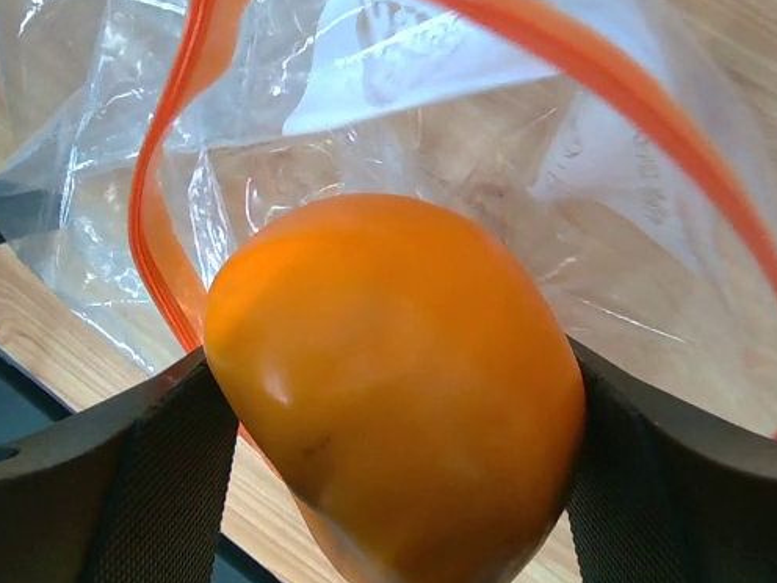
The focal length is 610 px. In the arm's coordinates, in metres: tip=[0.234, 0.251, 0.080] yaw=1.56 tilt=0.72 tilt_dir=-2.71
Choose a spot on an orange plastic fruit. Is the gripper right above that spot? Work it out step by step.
Orange plastic fruit: at (392, 356)
Going straight down, the gripper lands at: (395, 349)
Offset right in the picture ≈ 0.020 m
Offset up in the picture ≈ 0.020 m
Picture right, in the arm's axes = (cos(yaw), sin(yaw)) = (cos(1.56), sin(1.56)) = (0.011, 1.000)
Picture up, in the arm's axes = (-sin(yaw), cos(yaw)) = (-1.000, 0.011)
Move = offset right · picture right + offset up · picture up = 0.020 · (0.011, 1.000) + 0.020 · (-1.000, 0.011) = (-0.020, 0.020) m
Goal = tip + move = (0.234, 0.251) + (-0.020, 0.020) = (0.214, 0.271) m
Distance to move = √((-0.020)² + 0.020²) = 0.028 m
Lined up (within 0.02 m)? 0.028 ≥ 0.02, so no
